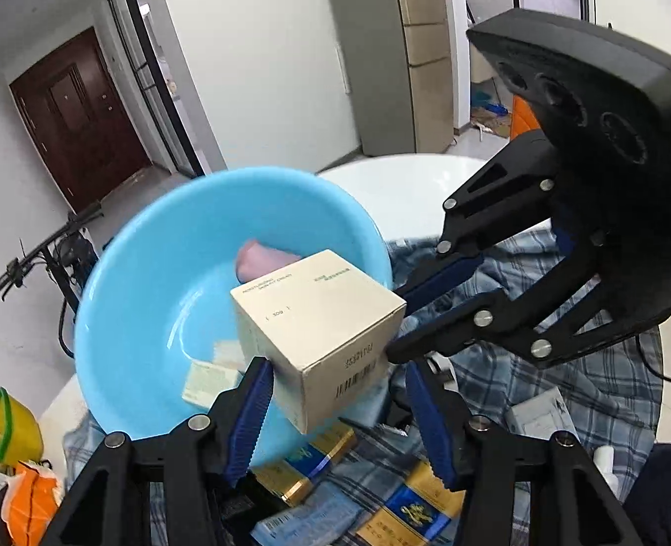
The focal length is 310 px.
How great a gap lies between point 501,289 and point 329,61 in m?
1.940

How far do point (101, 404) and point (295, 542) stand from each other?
185 millimetres

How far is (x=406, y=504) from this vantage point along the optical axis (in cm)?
18.1

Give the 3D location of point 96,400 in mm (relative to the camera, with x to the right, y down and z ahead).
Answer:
(-197, 101, 176)

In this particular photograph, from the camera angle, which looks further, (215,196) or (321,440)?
(215,196)

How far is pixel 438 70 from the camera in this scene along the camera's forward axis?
1.517 metres

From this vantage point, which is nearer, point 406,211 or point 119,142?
point 406,211

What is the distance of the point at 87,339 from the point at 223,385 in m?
0.146

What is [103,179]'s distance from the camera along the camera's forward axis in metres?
2.898

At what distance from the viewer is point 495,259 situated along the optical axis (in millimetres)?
327

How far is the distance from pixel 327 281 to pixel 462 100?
2.484 meters

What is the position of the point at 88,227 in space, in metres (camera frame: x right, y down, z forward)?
(-2.812, -0.551, 2.592)

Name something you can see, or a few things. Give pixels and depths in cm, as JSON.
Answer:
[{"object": "cream cardboard box", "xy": [321, 332], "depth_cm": 11.5}, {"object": "blue basin", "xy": [152, 248], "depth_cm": 31.1}, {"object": "plaid cloth", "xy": [588, 387], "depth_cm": 20.6}]

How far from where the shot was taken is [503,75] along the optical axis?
0.090m

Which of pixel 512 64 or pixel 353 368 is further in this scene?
pixel 353 368

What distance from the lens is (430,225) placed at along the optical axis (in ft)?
1.406

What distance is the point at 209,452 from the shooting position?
0.214ft

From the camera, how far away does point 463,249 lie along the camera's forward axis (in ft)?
0.449
